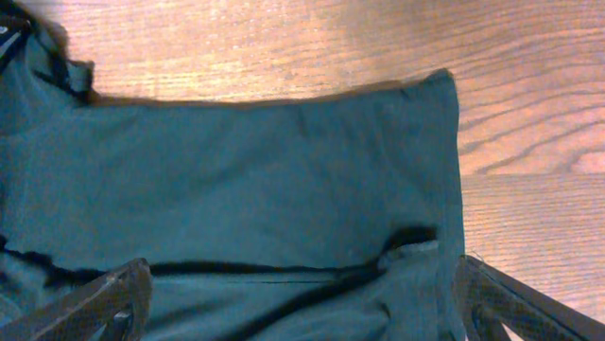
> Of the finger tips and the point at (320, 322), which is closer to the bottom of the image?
The point at (320, 322)
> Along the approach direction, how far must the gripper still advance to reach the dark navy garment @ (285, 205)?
About 7.5 inches
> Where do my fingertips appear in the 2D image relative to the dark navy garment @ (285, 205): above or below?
Below
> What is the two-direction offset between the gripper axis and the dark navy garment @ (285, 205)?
0.6 inches to the left and 3.5 inches down
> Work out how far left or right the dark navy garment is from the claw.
0.6 inches to the left
